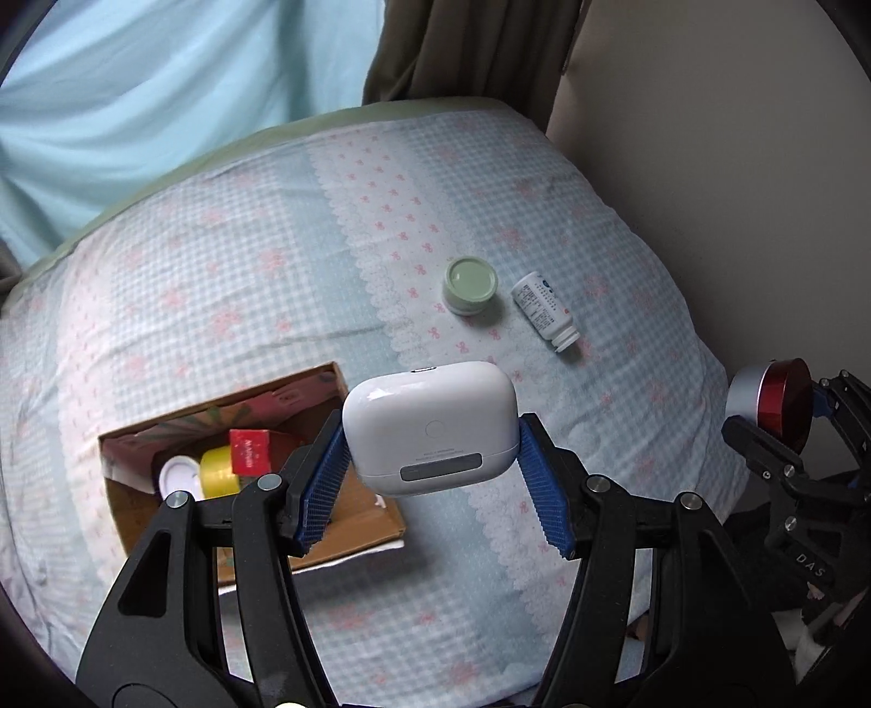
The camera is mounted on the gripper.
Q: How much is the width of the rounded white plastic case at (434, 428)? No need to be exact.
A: 55 mm
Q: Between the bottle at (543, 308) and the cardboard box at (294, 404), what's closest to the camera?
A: the cardboard box
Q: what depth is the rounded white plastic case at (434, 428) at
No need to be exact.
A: 98 mm
